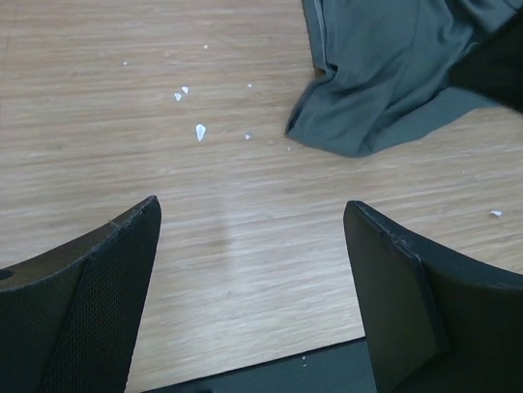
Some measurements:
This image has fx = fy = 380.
Along the line the hand is pointing, how far ahead of the fingertips does the grey fabric located at 401,0 lie? No need to be exact. 35 cm
Which way is the grey fabric located at 401,0 from the fingertips, left or right, and how far? No need to be exact. Right by 17 cm
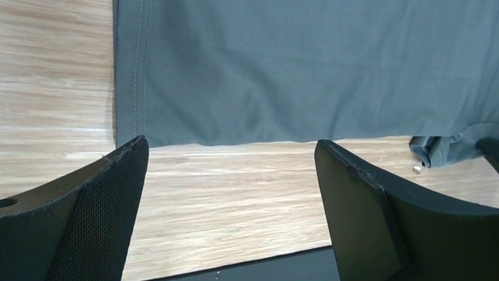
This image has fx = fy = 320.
Along the line the hand is pointing, how far ahead of the fingertips does the grey fabric located at 285,23 lie? No need to be exact. 13 cm
Which way is the grey fabric located at 285,23 from the fingertips, left or right, and how far? No need to be exact. Right by 4 cm
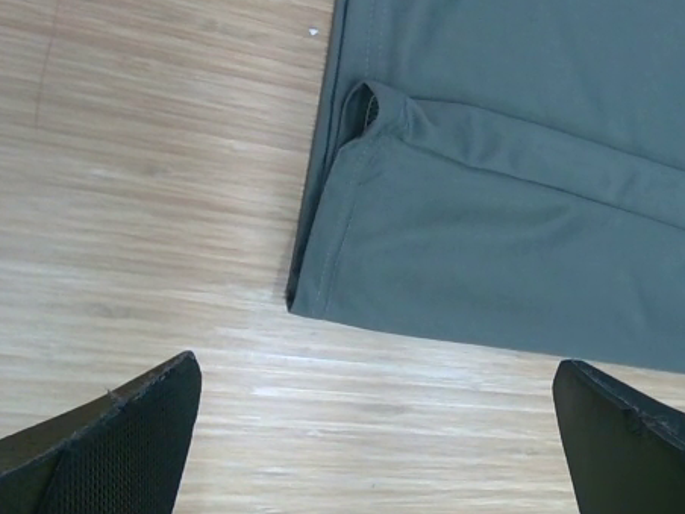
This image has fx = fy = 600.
Along the line the hand is pointing, how far ahead of the fingertips does the grey fabric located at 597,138 lie? No need to be exact. 20 cm
Which way is the grey fabric from the fingertips, left or right, and how far? No need to be exact. Right by 12 cm
